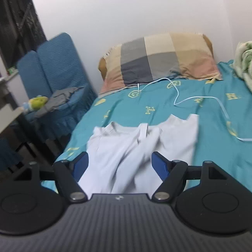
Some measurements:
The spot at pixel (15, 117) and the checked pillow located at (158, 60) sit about 84 centimetres from each other.
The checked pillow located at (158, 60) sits 75 centimetres from the camera.
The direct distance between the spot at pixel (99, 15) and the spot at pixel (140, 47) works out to 46 centimetres.
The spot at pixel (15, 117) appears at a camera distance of 58 centimetres.
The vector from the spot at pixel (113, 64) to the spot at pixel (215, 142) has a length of 76 centimetres.
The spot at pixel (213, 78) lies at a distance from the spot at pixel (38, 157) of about 156 centimetres.
